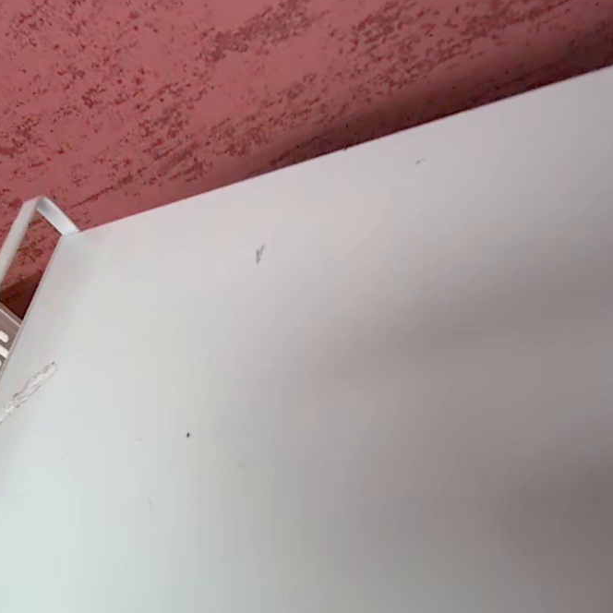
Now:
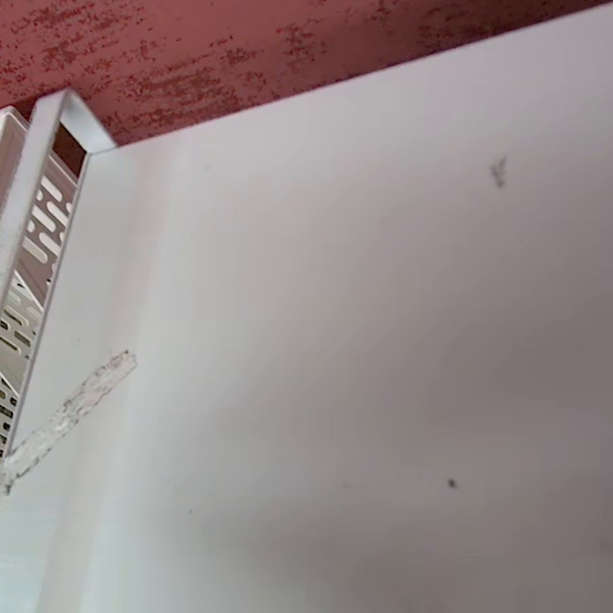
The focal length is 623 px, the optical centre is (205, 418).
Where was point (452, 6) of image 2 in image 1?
hidden
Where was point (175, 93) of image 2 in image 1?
hidden
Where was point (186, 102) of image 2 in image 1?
hidden
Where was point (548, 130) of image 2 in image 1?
[267, 287]
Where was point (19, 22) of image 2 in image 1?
out of view
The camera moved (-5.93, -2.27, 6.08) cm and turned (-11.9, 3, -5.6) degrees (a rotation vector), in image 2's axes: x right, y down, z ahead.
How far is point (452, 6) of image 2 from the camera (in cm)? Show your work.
In image 1: hidden, so can't triangulate
Depth ≈ 34.9 cm
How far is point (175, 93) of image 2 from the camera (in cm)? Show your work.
In image 1: hidden, so can't triangulate
Depth ≈ 44.4 cm
